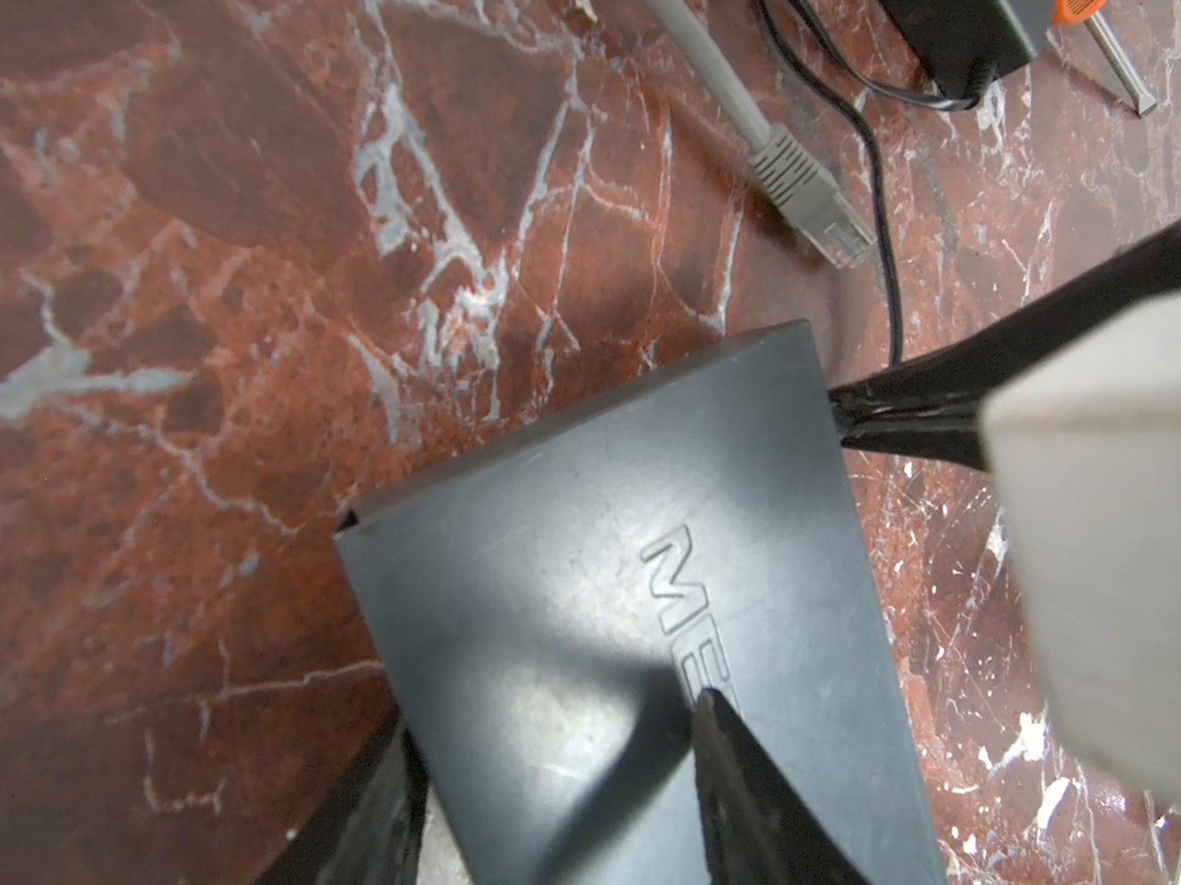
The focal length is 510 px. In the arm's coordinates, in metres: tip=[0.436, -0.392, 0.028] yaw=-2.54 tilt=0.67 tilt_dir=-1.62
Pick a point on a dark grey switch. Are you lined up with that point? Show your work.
Dark grey switch: at (628, 603)
Going straight down, the gripper lands at: (560, 723)
Gap right in the picture ≈ 0.008 m
Gap up in the picture ≈ 0.022 m
Picture right, in the arm's axes = (cos(yaw), sin(yaw)) = (cos(-2.54), sin(-2.54)) = (-0.824, -0.566)
Picture up, in the arm's axes = (-sin(yaw), cos(yaw)) = (0.566, -0.824)
Move = gap right × picture right + gap up × picture up = 0.008 × (-0.824, -0.566) + 0.022 × (0.566, -0.824) = (0.006, -0.023) m
Target = tip + move = (0.436, -0.392) + (0.006, -0.023) = (0.442, -0.415) m
Length of the move = √(0.006² + (-0.023)²) = 0.024 m
Lined up (within 0.02 m)? 0.024 ≥ 0.02, so no
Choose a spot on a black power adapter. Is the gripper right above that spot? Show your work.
Black power adapter: at (961, 20)
Going straight down, the gripper lands at: (560, 723)
Gap right in the picture ≈ 0.133 m
Gap up in the picture ≈ 0.169 m
Picture right, in the arm's axes = (cos(yaw), sin(yaw)) = (cos(-2.54), sin(-2.54)) = (-0.824, -0.566)
Picture up, in the arm's axes = (-sin(yaw), cos(yaw)) = (0.566, -0.824)
Move = gap right × picture right + gap up × picture up = 0.133 × (-0.824, -0.566) + 0.169 × (0.566, -0.824) = (-0.014, -0.215) m
Target = tip + move = (0.436, -0.392) + (-0.014, -0.215) = (0.422, -0.607) m
Length of the move = √((-0.014)² + (-0.215)²) = 0.215 m
Lined up (within 0.02 m)? 0.215 ≥ 0.02, so no
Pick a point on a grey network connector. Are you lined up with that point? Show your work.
Grey network connector: at (811, 199)
Going straight down, the gripper lands at: (560, 723)
Gap right in the picture ≈ 0.074 m
Gap up in the picture ≈ 0.108 m
Picture right, in the arm's axes = (cos(yaw), sin(yaw)) = (cos(-2.54), sin(-2.54)) = (-0.824, -0.566)
Picture up, in the arm's axes = (-sin(yaw), cos(yaw)) = (0.566, -0.824)
Move = gap right × picture right + gap up × picture up = 0.074 × (-0.824, -0.566) + 0.108 × (0.566, -0.824) = (0.000, -0.131) m
Target = tip + move = (0.436, -0.392) + (0.000, -0.131) = (0.436, -0.523) m
Length of the move = √(0.000² + (-0.131)²) = 0.131 m
Lined up (within 0.02 m)? 0.131 ≥ 0.02, so no
